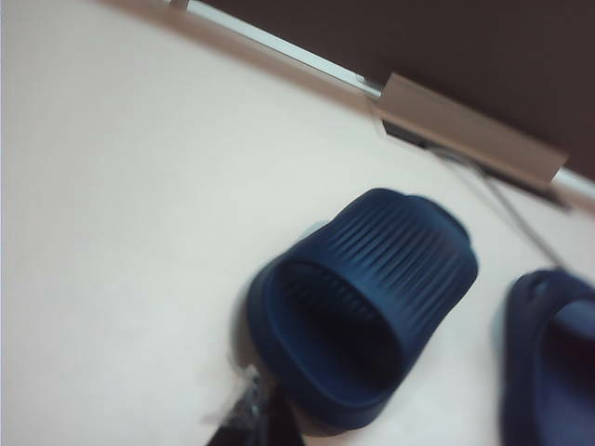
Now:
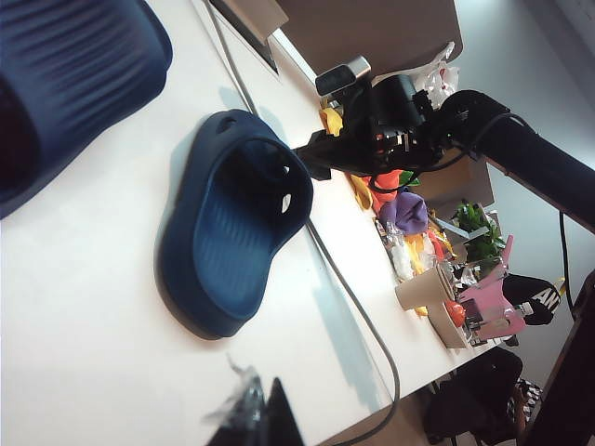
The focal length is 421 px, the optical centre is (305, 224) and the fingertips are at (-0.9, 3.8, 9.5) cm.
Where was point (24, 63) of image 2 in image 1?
[384, 290]
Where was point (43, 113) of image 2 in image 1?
[401, 325]
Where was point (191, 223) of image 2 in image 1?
[527, 399]
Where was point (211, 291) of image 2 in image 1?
out of view
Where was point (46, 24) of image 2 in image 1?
[391, 258]
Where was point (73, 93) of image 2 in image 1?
[417, 303]
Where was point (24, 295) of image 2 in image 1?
out of view
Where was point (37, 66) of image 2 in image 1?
[391, 289]
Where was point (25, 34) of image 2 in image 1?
[380, 269]
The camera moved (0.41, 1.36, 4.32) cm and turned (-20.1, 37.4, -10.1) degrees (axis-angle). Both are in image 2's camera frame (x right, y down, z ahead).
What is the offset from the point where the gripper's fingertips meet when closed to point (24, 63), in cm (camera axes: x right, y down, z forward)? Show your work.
Same point in image 1: (384, 290)
Lens distortion: small
Corrected for the turn = (384, 290) rotated by (20.1, -37.4, 10.1) degrees = (90, 122)
Shift in x = 90 - 24 = 66 px
Pixels from centre = 90 - 305 = -215 px
Depth = (focal length × move right - pixels from centre × move ahead) / shift = (421 × 0.41 - (-215) × 4.32) / 66 = (172.61 - (-928.8)) / 66 = 1101.41 / 66 = 16.7 cm
Right of the camera = (x - centre x) × depth / focal length = (24 - 305) × 16.7 / 421 = -11.1 cm
Down from the camera = (y - centre y) × depth / focal length = (63 - 224) × 16.7 / 421 = -6.4 cm
Offset = (right, down, depth) - fingertips = (-11.1, -6.4, 16.7) - (-0.9, 3.8, 9.5) = (-10.2, -10.2, 7.2) cm
If I closed now, would that point be between the fingertips? no
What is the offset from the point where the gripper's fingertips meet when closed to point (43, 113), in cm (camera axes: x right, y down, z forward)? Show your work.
Same point in image 1: (401, 325)
Lens distortion: small
Corrected for the turn = (401, 325) rotated by (20.1, -37.4, 10.1) degrees = (105, 162)
Shift in x = 105 - 43 = 62 px
Pixels from centre = 105 - 305 = -200 px
Depth = (focal length × move right - pixels from centre × move ahead) / shift = (421 × 0.41 - (-200) × 4.32) / 62 = (172.61 - (-864)) / 62 = 1036.61 / 62 = 16.7 cm
Right of the camera = (x - centre x) × depth / focal length = (43 - 305) × 16.7 / 421 = -10.4 cm
Down from the camera = (y - centre y) × depth / focal length = (113 - 224) × 16.7 / 421 = -4.4 cm
Offset = (right, down, depth) - fingertips = (-10.4, -4.4, 16.7) - (-0.9, 3.8, 9.5) = (-9.5, -8.2, 7.2) cm
If I closed now, would that point be between the fingertips? no
